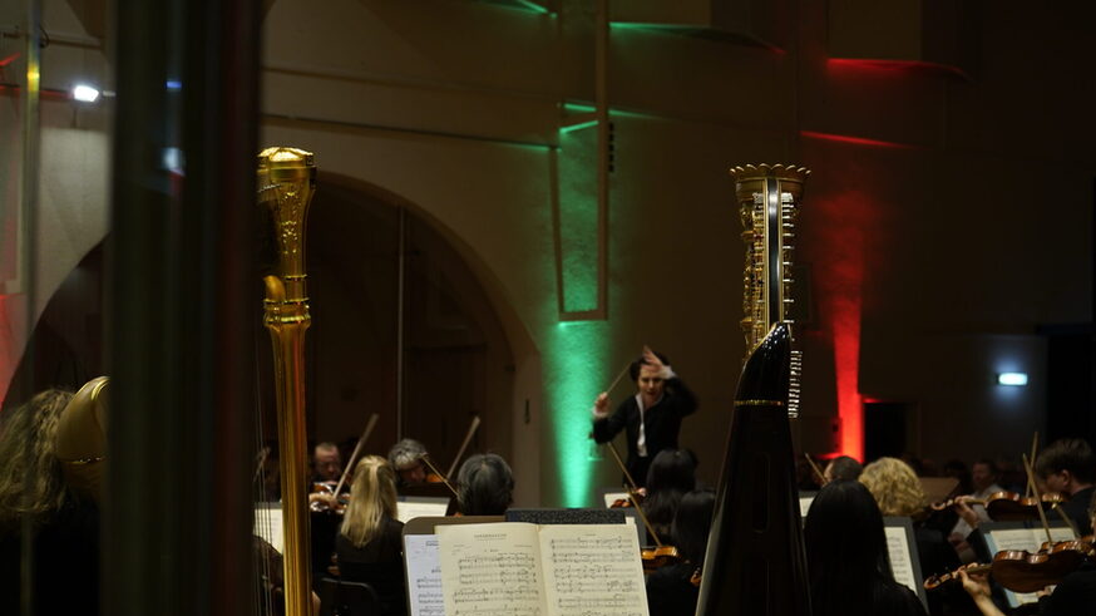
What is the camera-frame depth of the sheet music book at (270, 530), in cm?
486.7
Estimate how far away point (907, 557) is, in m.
4.449
